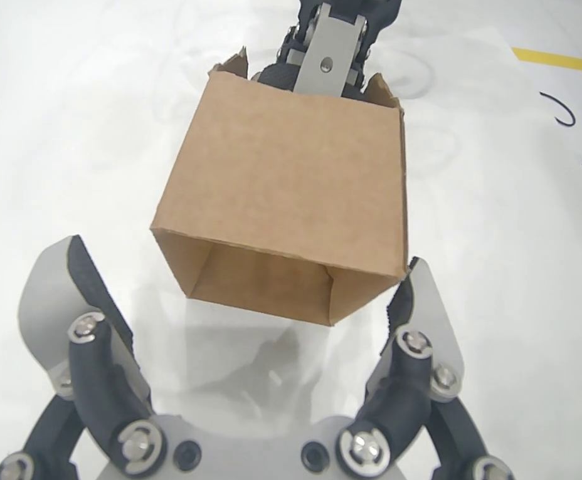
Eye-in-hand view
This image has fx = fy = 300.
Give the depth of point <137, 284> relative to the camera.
15.7 centimeters
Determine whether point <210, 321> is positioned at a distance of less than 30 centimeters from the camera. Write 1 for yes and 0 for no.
1
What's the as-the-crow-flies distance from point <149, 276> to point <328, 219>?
11.0 centimeters
